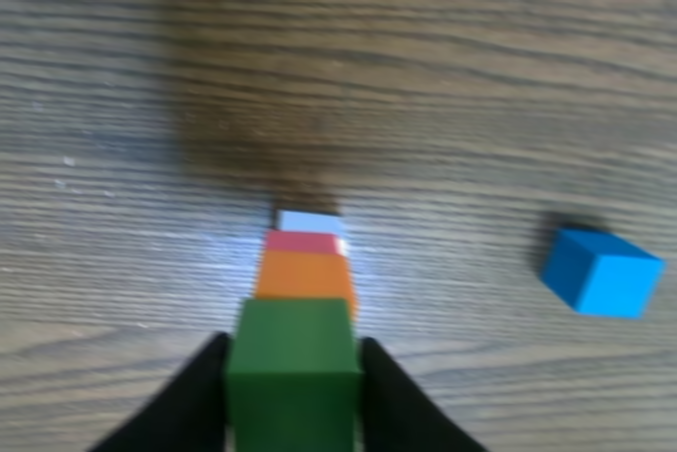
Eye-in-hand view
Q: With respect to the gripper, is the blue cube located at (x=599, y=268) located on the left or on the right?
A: Right.
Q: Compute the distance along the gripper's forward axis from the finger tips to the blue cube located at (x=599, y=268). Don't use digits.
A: Six centimetres.
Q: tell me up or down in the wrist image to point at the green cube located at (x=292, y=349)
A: Up.
